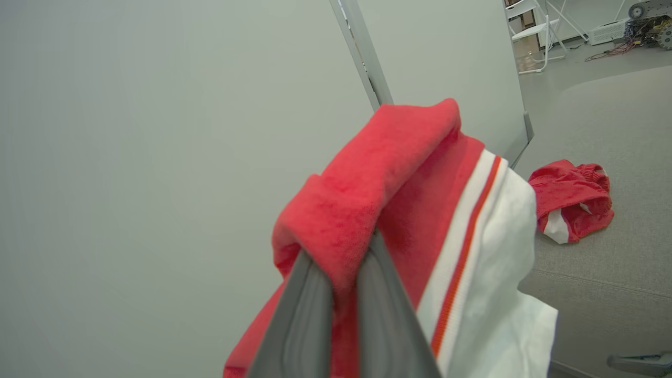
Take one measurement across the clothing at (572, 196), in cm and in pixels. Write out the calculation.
Actual span: about 14.6 cm
Opposite edges: (565, 160), (580, 237)
Apparent span = sqrt((580 - 565)^2 + (237 - 160)^2) = 78 px
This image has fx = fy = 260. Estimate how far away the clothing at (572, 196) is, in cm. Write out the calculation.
Depth = focal length * actual span / apparent span = 260 * 14.6 / 78 = 48.7 cm
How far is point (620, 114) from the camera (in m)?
0.687
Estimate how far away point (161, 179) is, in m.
0.400
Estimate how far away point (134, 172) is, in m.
0.377
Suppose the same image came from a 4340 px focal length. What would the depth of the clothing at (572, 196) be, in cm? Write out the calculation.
Depth = focal length * actual span / apparent span = 4340 * 14.6 / 78 = 812.4 cm
